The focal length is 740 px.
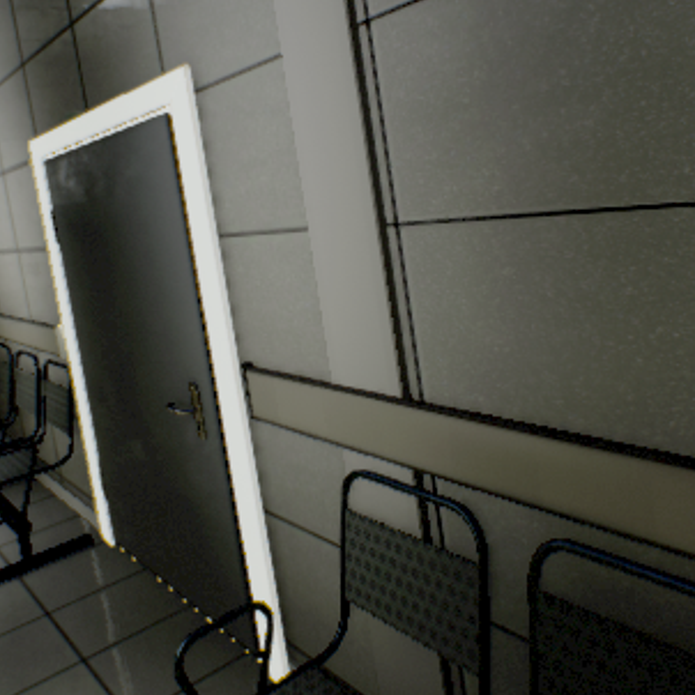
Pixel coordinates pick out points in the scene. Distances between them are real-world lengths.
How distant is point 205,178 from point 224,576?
5.15ft

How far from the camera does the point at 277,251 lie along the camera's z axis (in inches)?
87.2

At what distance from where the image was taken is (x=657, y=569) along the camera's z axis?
1403mm

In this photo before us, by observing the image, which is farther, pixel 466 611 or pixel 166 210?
pixel 166 210

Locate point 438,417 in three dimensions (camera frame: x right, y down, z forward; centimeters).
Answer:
(21, 15, 176)

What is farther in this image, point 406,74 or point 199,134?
point 199,134

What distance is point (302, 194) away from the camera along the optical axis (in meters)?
2.04

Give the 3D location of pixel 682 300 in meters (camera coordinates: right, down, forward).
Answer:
(0.57, -0.09, 1.25)

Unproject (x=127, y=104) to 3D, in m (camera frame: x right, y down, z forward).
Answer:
(-0.84, -0.93, 2.71)

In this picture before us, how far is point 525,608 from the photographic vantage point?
1.76 m

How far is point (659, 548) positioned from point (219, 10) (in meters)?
1.84

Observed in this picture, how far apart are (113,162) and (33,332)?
1942mm

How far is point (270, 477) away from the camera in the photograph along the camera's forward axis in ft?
8.54

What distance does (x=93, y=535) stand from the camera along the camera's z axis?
4312mm

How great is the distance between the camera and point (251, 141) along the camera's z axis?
2.17 m

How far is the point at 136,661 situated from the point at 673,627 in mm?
2290

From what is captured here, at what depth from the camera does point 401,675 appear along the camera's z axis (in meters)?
2.19

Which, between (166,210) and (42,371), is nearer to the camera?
(166,210)

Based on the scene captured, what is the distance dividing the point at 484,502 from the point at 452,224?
0.66 meters

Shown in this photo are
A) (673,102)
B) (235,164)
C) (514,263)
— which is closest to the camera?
(673,102)

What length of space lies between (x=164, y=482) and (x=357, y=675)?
1270mm

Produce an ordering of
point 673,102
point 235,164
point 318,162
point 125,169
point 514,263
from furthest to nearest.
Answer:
point 125,169 > point 235,164 > point 318,162 > point 514,263 > point 673,102

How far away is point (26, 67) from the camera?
368cm
